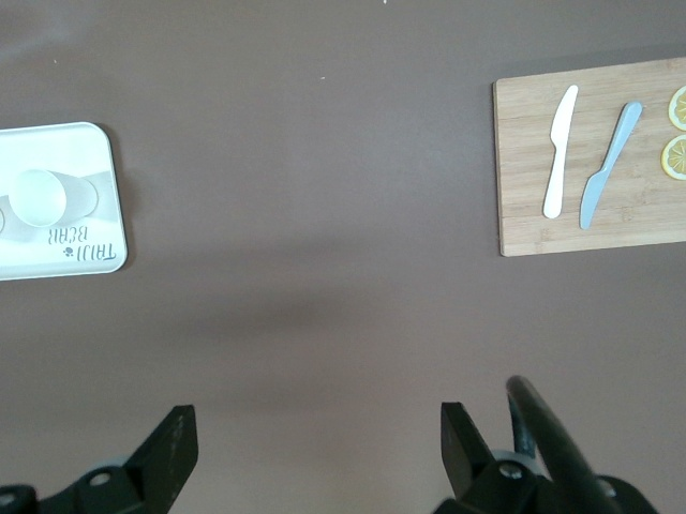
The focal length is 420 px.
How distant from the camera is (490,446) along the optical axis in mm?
638

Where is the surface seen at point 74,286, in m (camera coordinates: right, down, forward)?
(-0.420, 0.043, 0.637)

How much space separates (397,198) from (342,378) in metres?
0.284

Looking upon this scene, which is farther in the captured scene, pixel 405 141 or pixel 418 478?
pixel 418 478

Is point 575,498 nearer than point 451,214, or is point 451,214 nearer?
point 575,498

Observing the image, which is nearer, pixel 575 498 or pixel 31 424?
pixel 575 498

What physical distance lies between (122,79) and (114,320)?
0.359 m

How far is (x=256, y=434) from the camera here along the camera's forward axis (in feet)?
2.157

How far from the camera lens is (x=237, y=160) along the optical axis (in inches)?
23.35

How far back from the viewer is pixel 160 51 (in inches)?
22.67

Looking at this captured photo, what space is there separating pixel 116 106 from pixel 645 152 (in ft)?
2.414

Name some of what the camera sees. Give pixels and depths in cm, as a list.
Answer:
- tray (64, 262): 63.1 cm
- cup (38, 196): 55.4 cm

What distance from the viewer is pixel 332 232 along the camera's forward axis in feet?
1.975

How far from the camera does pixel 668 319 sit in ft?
1.943

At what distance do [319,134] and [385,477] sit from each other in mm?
537

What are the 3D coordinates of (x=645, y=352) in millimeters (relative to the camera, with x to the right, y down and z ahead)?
(440, 138, 602)

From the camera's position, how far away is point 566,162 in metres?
0.554

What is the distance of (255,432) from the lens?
2.156 ft
